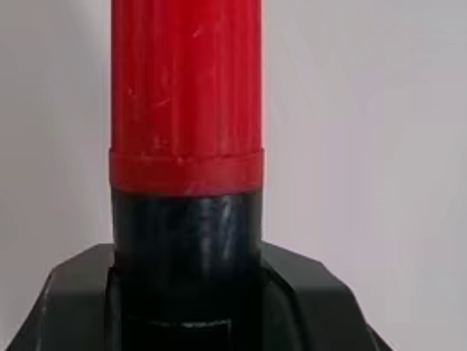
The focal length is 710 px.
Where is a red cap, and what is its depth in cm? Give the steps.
Position in the image: (188, 29)
Endpoints: (111, 37), (260, 37)
Size in pixels = 260 − 111 = 149 px
Physical size ≈ 1.6 cm
Distance = focal length × physical size ÷ size in pixels = 710 × 1.6 ÷ 149 = 7.6 cm
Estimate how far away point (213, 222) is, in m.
0.077
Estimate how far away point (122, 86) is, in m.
0.078
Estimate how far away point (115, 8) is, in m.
0.078
